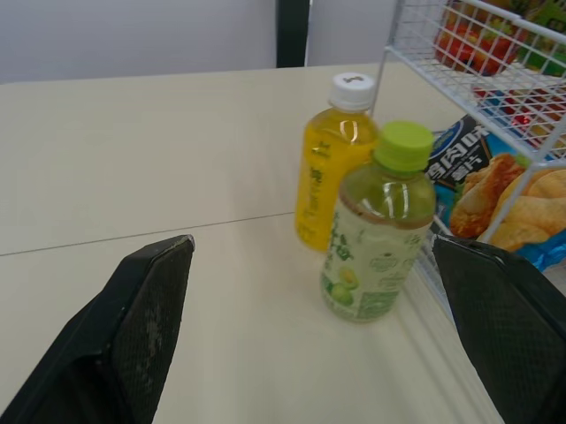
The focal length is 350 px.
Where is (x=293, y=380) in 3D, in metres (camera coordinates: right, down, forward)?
(0.006, 0.116, 0.238)

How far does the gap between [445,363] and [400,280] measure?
72mm

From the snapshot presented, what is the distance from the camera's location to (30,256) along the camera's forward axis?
31.2 cm

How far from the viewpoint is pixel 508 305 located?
6.9 centimetres

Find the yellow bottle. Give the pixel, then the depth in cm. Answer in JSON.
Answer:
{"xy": [332, 168], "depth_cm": 26.4}

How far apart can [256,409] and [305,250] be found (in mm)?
144

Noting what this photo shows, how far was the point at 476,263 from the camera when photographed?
8.1cm

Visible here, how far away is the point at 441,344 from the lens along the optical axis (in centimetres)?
25.8

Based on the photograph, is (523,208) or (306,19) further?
(306,19)

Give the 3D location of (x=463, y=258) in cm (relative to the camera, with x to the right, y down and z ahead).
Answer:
(4.5, 1.2, 8.7)

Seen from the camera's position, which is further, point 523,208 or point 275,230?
point 275,230

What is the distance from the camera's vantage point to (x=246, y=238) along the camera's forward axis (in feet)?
1.111

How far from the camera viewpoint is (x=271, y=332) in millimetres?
263

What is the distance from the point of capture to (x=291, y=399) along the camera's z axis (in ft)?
0.748

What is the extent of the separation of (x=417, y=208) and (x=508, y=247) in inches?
4.33

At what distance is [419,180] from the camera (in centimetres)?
20.5

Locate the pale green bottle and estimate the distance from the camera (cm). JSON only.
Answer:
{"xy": [380, 229], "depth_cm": 20.9}

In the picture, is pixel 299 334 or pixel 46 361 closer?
pixel 46 361

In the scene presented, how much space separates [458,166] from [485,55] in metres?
0.092
